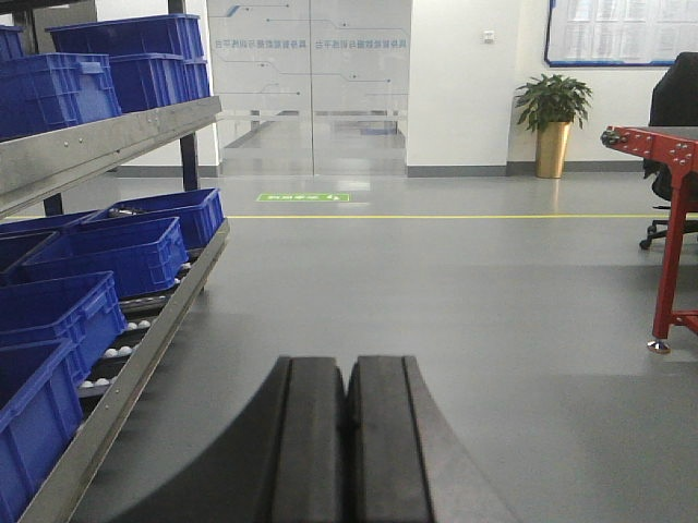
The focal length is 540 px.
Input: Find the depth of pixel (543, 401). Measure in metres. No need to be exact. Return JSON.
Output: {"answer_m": 1.7}
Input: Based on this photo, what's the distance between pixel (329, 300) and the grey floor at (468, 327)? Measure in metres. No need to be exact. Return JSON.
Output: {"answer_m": 0.6}
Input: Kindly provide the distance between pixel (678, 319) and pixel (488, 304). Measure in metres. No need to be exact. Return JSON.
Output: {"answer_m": 0.7}
